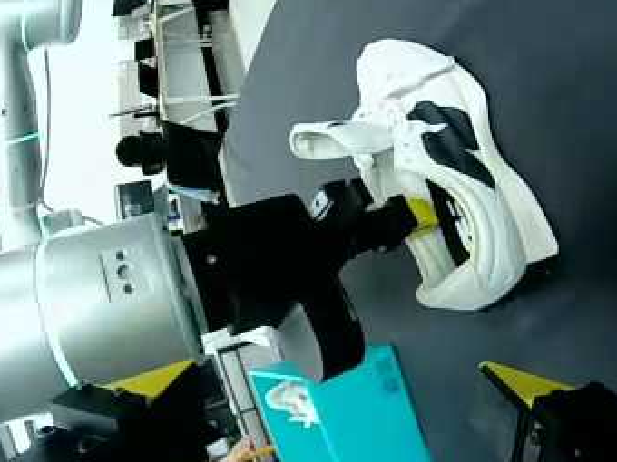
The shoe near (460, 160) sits two hundred eighty millimetres from the camera.
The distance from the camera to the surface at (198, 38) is three thousand nine hundred forty-seven millimetres.
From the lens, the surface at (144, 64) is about three thousand two hundred twenty millimetres away.
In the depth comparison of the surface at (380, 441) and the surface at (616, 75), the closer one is the surface at (616, 75).
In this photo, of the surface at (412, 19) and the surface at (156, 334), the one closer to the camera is the surface at (156, 334).
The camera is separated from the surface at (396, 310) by five hundred millimetres.
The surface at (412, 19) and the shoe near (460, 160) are one hundred ninety-nine millimetres apart.
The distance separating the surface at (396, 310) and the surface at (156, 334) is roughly three hundred eighty-two millimetres.
